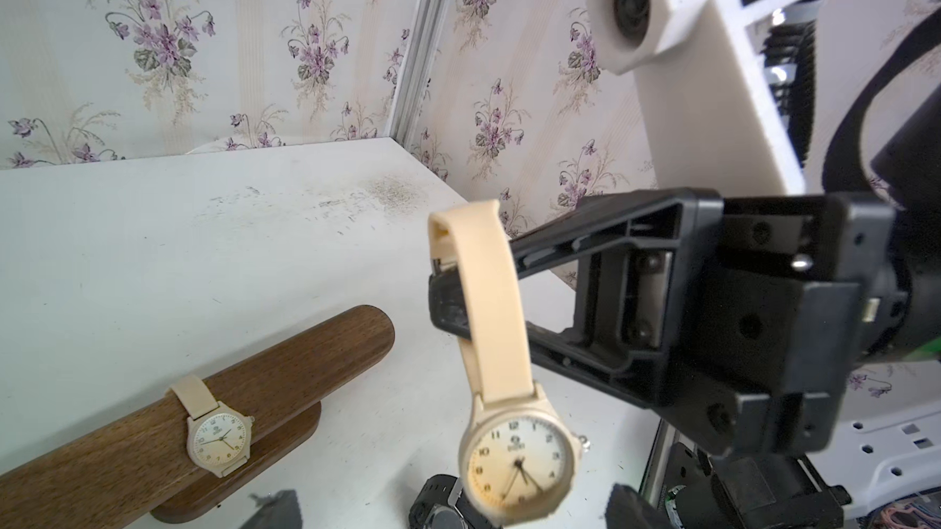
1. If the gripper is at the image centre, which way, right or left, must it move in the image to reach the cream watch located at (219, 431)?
left
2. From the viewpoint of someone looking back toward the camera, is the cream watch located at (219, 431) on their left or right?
right
